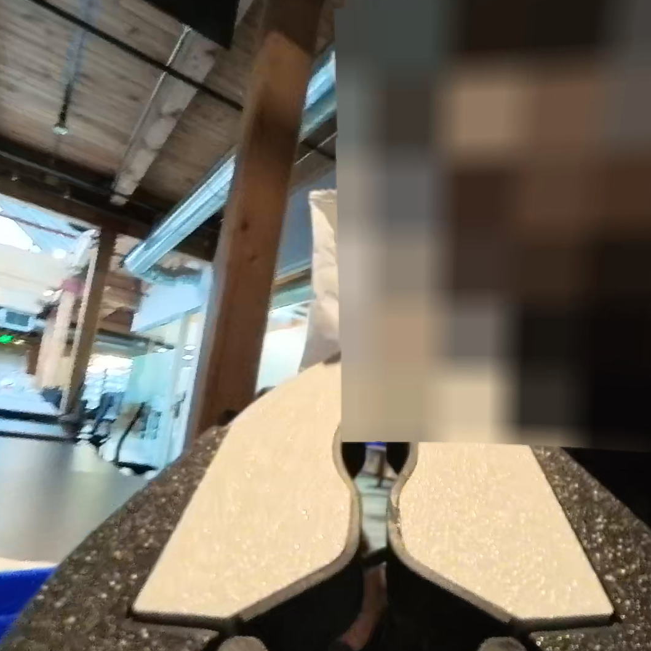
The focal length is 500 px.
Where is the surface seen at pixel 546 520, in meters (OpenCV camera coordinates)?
(0.034, 0.030, 0.069)

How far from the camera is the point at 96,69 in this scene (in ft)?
14.16

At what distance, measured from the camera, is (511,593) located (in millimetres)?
59

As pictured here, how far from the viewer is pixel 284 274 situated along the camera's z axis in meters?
4.77

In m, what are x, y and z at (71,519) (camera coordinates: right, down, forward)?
(-0.467, 0.373, 0.943)

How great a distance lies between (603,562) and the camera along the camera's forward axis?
6.2 centimetres

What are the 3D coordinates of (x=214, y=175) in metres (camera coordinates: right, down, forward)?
(-0.750, -1.017, 3.832)

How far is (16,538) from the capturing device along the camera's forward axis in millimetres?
763

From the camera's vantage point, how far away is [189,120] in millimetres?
4652

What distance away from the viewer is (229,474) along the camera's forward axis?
0.274 feet

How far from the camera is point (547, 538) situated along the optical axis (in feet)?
0.22

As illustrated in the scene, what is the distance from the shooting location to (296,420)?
9.6cm
